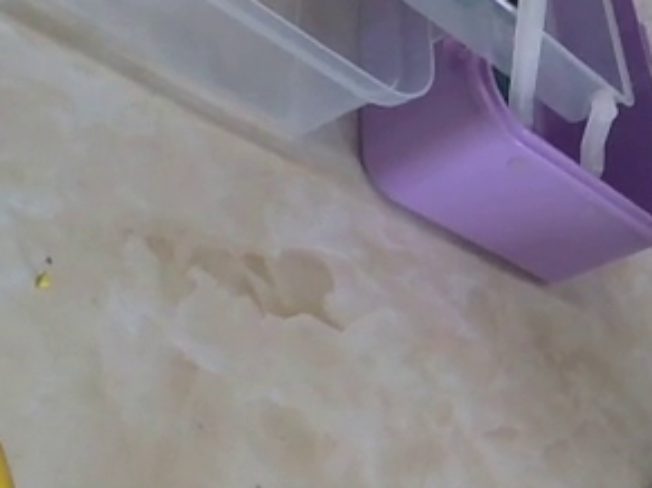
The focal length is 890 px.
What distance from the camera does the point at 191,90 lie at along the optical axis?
307 mm

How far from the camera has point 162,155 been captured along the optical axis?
28.8 cm

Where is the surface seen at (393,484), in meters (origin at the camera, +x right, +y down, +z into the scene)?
(0.023, 0.080, 0.304)

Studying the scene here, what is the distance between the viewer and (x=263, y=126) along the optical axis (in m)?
0.325

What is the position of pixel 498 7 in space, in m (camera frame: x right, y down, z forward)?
(0.056, -0.077, 0.277)

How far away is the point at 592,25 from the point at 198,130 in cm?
16.5

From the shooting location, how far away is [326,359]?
0.305 meters

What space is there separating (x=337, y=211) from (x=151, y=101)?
0.270 ft

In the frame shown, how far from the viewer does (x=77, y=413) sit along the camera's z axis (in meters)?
0.237

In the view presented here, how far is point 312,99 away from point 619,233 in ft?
0.511

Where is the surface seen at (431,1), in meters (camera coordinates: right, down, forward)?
(0.034, -0.079, 0.278)

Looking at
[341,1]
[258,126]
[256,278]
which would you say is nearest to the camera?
[256,278]

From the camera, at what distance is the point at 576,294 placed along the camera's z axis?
443mm

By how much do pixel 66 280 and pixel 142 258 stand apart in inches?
1.02

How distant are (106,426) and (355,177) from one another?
0.488 feet

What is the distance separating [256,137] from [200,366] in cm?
9.2

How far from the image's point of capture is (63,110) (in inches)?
10.57

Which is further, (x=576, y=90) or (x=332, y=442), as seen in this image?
(x=576, y=90)

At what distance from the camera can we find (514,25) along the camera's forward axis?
11.21 inches

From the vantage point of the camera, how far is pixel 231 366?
0.276 meters

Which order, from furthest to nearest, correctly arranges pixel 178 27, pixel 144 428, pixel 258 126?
pixel 258 126 → pixel 178 27 → pixel 144 428

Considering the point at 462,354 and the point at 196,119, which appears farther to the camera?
the point at 462,354

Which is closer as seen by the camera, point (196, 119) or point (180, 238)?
point (180, 238)
